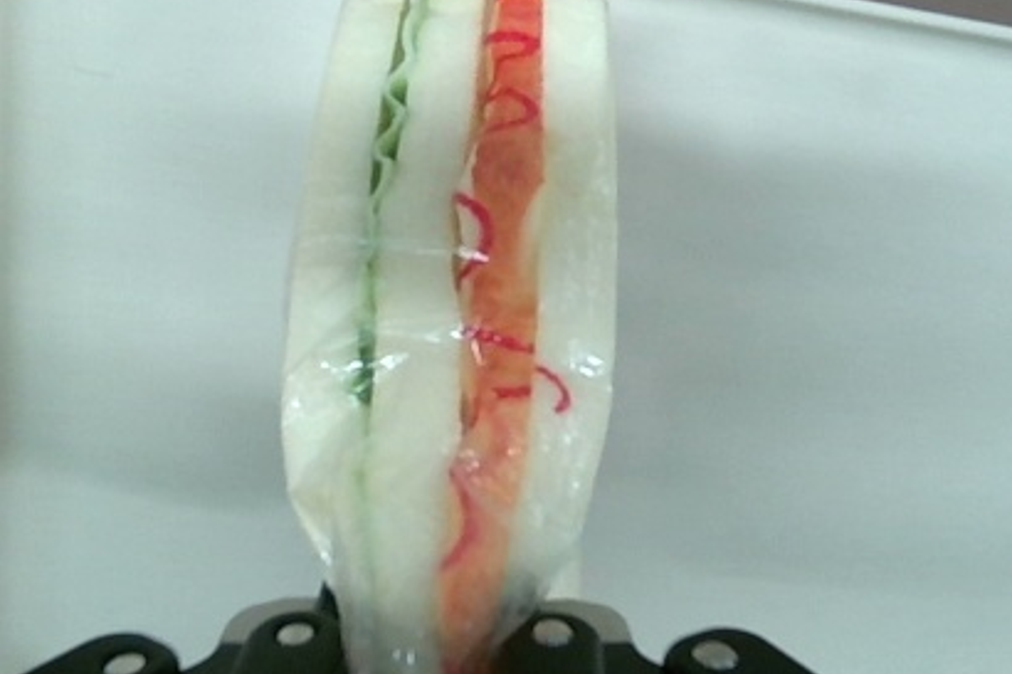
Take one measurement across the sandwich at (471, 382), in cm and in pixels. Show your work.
Physical span ≈ 4.5 cm
Opposite edges: (282, 369), (609, 393)
Span in pixels = √((609 - 282)² + (393 - 369)²) = 328 px
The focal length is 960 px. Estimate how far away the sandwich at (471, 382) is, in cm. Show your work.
Depth = focal length × physical span / span in pixels = 960 × 4.5 / 328 = 13.2 cm
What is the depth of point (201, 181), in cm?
25.9
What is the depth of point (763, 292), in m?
0.272
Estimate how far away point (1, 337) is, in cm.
26.8
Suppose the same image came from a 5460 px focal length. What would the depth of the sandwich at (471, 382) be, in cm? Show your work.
Depth = focal length × physical span / span in pixels = 5460 × 4.5 / 328 = 74.9 cm
